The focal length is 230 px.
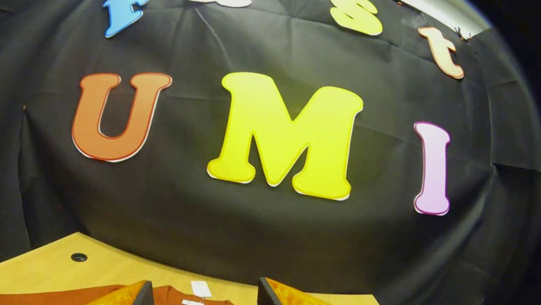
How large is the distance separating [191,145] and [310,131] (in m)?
0.304

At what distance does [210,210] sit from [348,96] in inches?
19.86

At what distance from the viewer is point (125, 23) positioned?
0.575 meters

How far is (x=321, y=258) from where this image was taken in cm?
56.3

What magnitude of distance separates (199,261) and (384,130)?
0.683 meters

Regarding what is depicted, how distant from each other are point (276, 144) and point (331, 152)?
140 millimetres

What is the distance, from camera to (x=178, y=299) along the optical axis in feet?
1.396

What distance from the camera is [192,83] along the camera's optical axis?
0.566 meters

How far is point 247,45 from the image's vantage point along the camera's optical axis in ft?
1.955

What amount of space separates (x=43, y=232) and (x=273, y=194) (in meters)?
0.862

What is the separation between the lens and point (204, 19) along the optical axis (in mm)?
586

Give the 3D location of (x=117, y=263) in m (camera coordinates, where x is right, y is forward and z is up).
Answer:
(-0.445, 0.489, -0.377)

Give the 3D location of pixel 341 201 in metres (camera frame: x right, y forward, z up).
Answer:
(0.188, 0.557, -0.134)

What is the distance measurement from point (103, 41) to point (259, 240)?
0.898 meters

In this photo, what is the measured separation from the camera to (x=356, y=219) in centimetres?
55.8

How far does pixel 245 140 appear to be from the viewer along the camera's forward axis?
1.839ft

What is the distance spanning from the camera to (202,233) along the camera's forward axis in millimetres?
546

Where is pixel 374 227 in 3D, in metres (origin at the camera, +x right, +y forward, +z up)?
(0.306, 0.562, -0.217)
